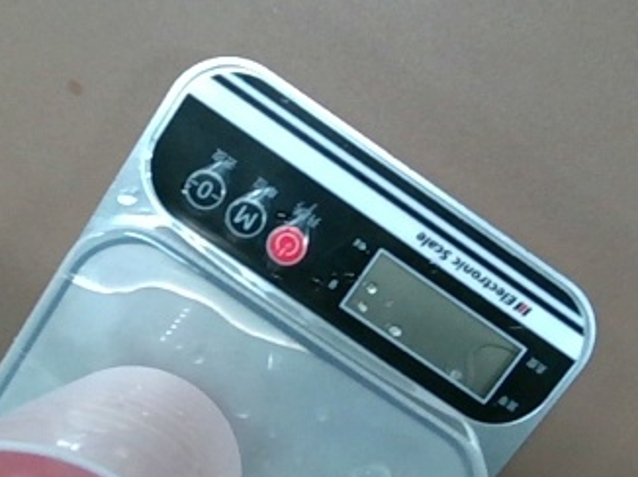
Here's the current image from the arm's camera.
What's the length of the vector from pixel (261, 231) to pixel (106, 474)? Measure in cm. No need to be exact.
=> 11 cm.
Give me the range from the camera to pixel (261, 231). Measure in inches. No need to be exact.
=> 9 in.
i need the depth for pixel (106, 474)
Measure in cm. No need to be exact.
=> 13 cm.
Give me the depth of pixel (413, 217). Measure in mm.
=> 225 mm.
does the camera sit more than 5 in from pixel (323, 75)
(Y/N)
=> Y.
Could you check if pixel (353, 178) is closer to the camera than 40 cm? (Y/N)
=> Y.
